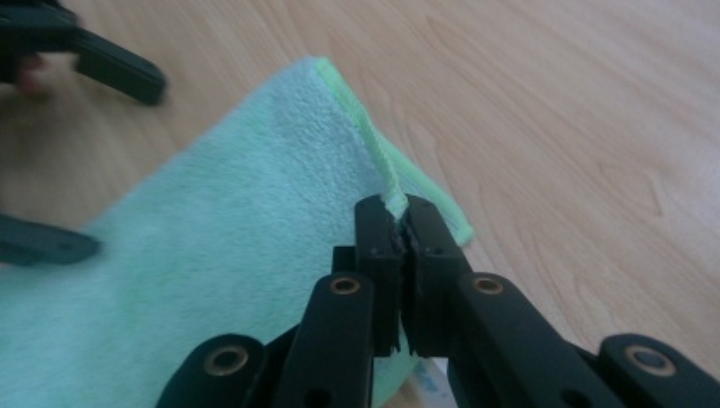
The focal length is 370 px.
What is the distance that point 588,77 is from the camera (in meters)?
0.189

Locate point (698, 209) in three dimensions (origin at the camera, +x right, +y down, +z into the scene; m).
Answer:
(0.143, 0.003, 0.154)

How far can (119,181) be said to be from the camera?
17.9 centimetres

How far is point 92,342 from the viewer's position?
128mm

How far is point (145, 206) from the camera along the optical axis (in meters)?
0.167

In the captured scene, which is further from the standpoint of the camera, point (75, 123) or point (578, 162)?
point (75, 123)

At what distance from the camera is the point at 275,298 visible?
0.134 metres

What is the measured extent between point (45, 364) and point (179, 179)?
84 millimetres

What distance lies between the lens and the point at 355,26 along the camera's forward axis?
0.217 m

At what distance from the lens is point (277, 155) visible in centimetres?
17.1

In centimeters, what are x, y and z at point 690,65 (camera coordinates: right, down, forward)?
(17.0, -7.1, 18.9)

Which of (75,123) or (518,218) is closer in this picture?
(518,218)

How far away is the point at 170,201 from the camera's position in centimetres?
16.7

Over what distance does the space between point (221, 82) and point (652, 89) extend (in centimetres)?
22.5

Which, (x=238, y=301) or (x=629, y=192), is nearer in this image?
(x=238, y=301)

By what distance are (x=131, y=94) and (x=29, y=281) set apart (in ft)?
0.332

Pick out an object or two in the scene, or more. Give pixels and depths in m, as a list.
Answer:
- towel (213, 255): 0.150 m

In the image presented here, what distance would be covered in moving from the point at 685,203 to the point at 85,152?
28.3cm
